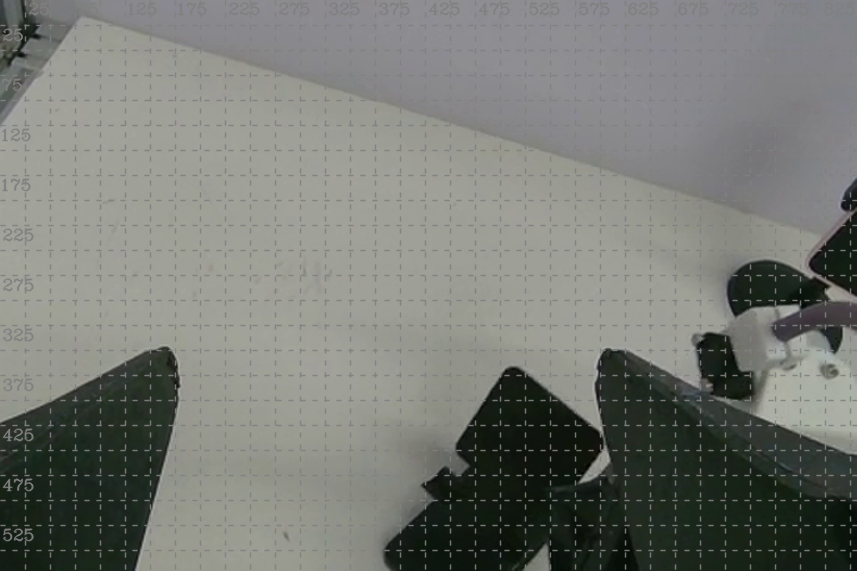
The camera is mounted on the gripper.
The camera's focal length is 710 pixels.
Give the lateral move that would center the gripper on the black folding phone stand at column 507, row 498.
6.6 centimetres right
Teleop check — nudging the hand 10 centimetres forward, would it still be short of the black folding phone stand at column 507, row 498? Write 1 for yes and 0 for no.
0
